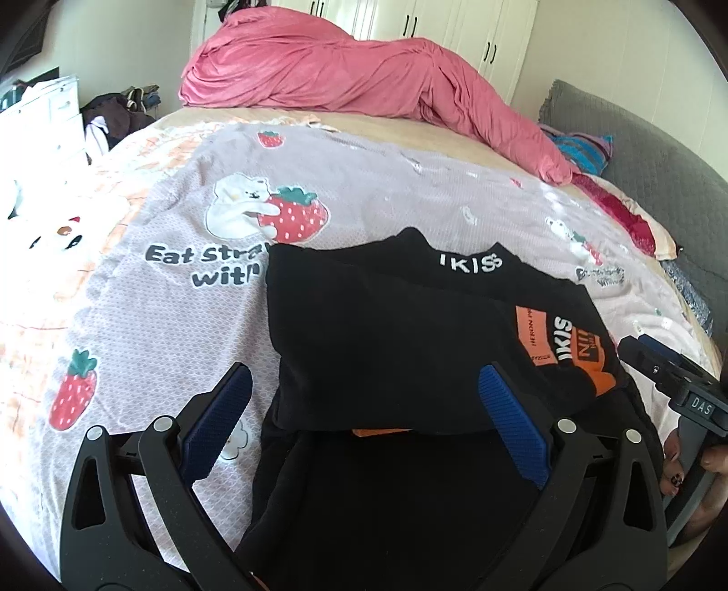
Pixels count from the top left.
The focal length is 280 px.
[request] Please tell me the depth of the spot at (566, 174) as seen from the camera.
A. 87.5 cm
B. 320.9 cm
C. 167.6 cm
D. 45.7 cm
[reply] A. 87.5 cm
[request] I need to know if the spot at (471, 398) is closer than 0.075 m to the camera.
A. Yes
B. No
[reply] B. No
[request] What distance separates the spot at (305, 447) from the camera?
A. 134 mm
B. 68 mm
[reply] A. 134 mm
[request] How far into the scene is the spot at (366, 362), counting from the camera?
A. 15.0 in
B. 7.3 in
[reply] B. 7.3 in
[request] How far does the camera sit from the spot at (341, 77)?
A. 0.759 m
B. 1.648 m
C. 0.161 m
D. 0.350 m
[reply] A. 0.759 m
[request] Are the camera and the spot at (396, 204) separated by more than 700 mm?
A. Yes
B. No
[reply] B. No
